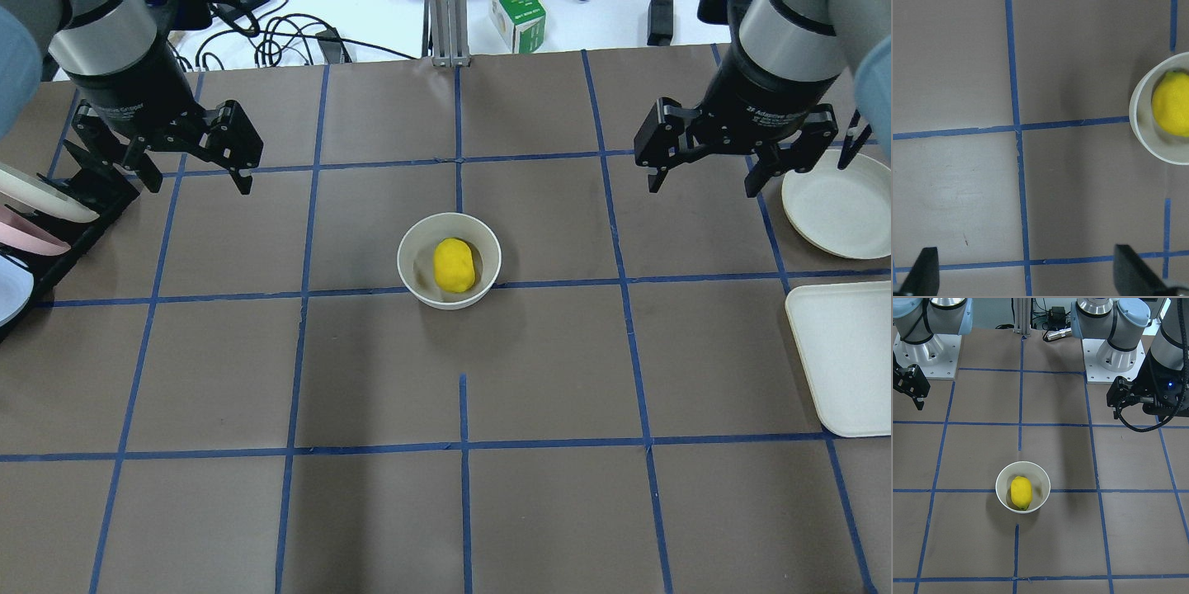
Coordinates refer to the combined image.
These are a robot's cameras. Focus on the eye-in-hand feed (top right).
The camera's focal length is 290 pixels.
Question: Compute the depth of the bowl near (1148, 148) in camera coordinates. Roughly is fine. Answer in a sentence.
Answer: Along the camera's viewing axis, the bowl near (1148, 148) is 0.39 m out.

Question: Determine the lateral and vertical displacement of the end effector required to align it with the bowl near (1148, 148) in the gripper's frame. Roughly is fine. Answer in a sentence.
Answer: Aiming the tool tip at the bowl near (1148, 148) without moving forward requires 0.19 m right and 0.03 m up.

